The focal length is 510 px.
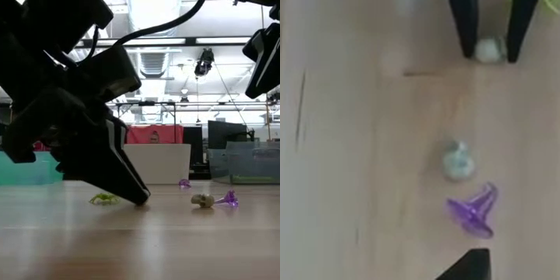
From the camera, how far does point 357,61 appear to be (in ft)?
0.81

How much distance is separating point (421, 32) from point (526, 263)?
0.12 meters

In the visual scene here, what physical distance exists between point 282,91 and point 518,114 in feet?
0.35

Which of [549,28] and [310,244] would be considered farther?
[549,28]

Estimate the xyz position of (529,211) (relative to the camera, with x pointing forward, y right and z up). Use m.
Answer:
(0.214, 0.047, -0.031)

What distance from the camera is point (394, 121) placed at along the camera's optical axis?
0.23 metres

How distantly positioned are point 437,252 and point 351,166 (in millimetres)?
53

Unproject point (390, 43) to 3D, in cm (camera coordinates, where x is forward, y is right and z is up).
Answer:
(25.0, -1.3, 4.5)

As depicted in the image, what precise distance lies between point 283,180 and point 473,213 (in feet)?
0.27

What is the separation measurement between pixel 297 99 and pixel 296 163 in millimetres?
30

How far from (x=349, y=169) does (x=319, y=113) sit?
0.03 metres

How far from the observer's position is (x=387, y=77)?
24.4 centimetres

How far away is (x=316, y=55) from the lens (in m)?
0.25

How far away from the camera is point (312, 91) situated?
0.24 meters

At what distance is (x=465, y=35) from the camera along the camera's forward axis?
233 mm

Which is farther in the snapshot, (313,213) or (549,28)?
(549,28)

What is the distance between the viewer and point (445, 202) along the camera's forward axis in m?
0.22

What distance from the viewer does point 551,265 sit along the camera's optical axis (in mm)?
205

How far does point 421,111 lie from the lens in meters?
0.24

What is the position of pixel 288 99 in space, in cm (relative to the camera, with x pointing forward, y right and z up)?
(24.4, -5.7, 1.7)
